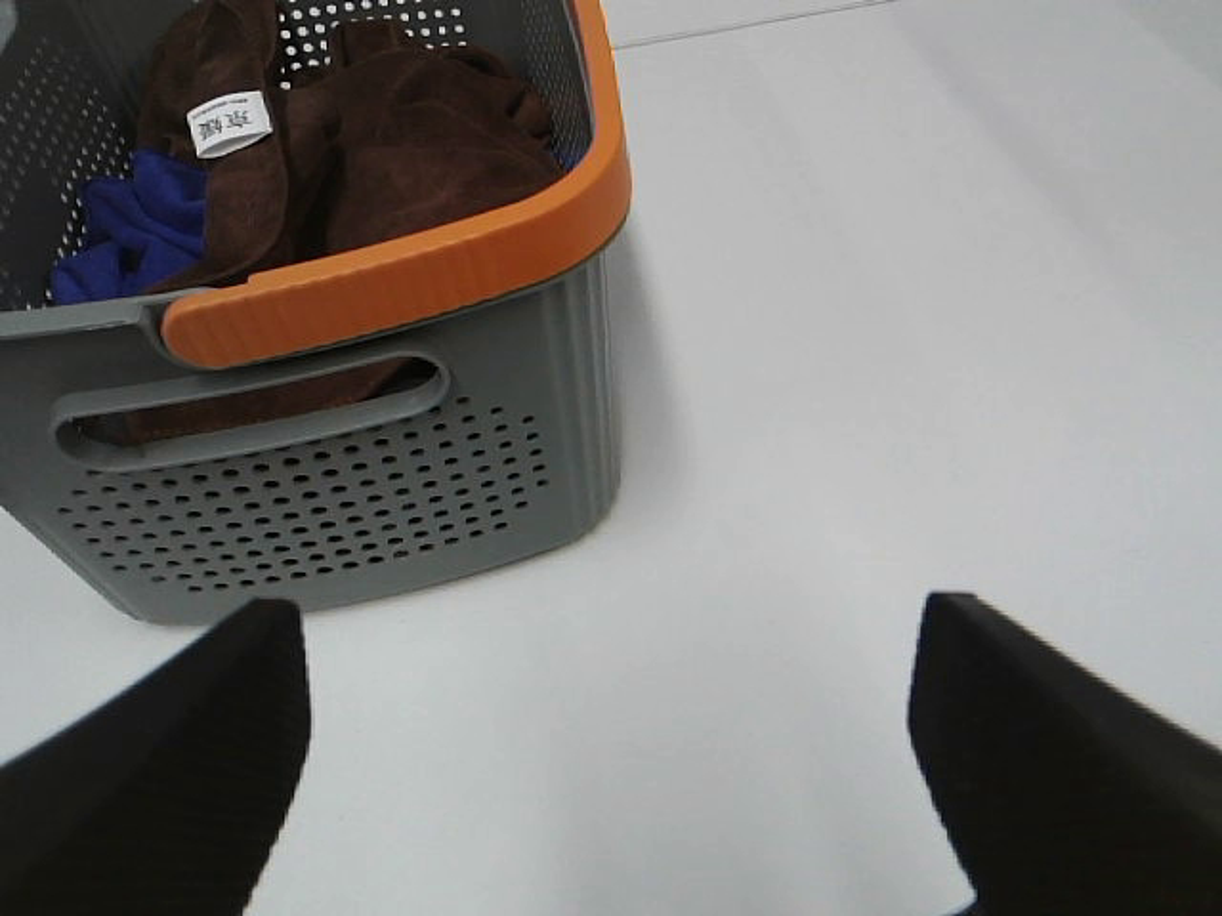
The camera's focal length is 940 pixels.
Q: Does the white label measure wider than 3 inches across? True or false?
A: False
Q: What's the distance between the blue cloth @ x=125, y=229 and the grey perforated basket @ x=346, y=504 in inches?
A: Estimated: 8.3 inches.
